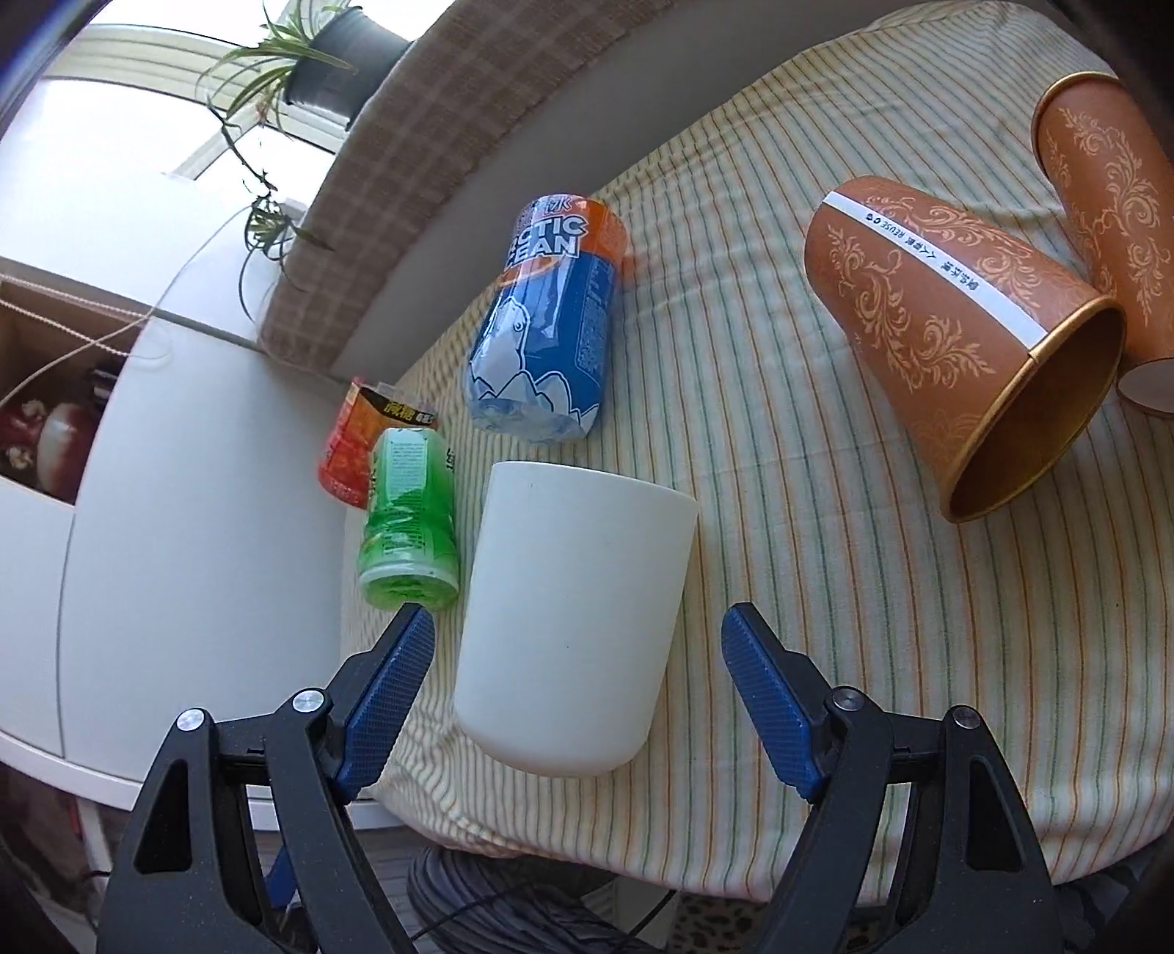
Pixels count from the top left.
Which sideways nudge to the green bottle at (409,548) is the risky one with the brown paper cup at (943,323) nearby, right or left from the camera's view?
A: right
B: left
A
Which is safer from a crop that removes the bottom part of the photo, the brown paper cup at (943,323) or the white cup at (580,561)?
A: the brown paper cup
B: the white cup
A
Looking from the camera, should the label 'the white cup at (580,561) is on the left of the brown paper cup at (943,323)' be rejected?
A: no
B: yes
A
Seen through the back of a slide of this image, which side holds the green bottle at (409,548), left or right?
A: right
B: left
A
